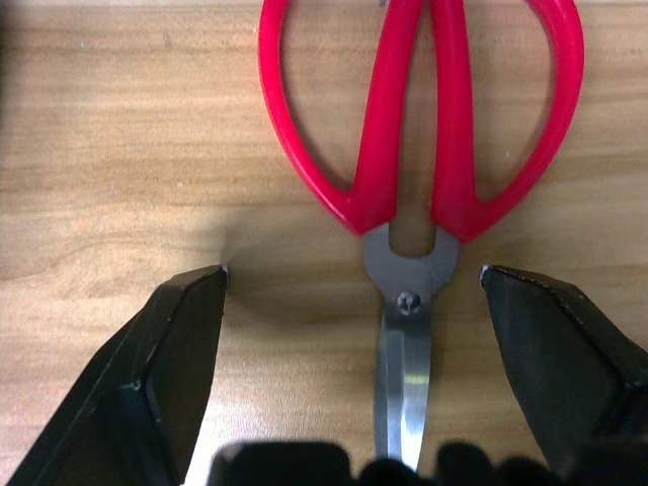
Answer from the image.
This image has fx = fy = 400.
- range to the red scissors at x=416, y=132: 109 millimeters
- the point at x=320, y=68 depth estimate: 109 millimeters
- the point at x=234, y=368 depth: 106 millimeters
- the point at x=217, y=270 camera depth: 94 millimeters
